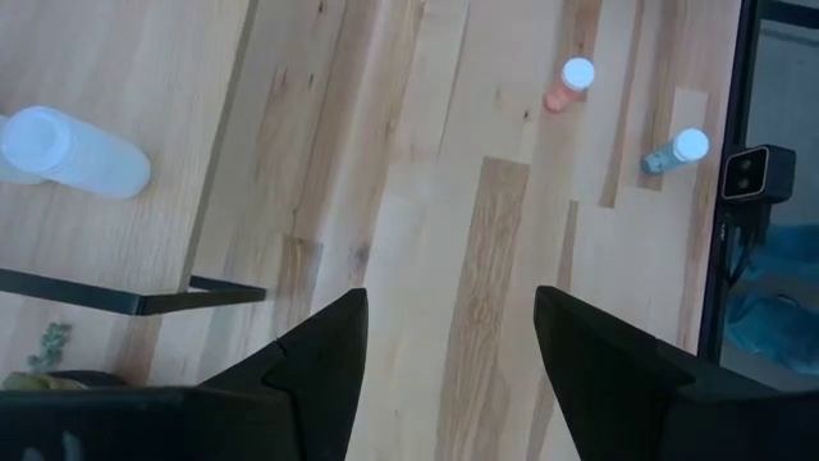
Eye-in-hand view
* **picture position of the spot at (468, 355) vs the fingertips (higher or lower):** lower
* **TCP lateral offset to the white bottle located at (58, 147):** left 7 inches
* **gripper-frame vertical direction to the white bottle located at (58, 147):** up
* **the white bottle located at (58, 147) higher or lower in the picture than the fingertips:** higher
